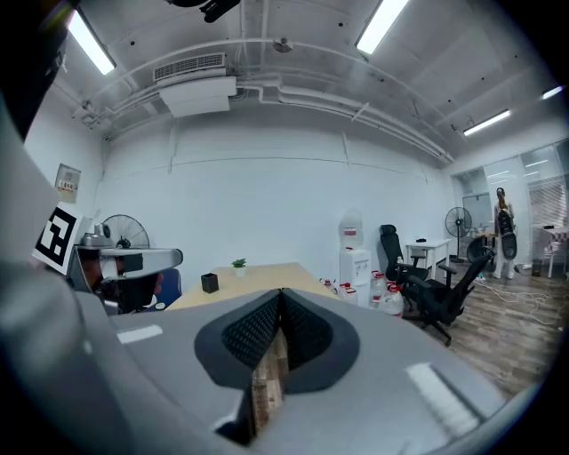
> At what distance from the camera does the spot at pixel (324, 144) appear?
1879 mm.
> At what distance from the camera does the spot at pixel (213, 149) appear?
1658 mm.
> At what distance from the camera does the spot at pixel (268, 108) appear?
1808 mm.
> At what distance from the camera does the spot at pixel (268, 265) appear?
1619 mm.
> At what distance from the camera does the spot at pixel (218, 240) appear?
1597 mm.
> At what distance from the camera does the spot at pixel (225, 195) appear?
1644 mm.
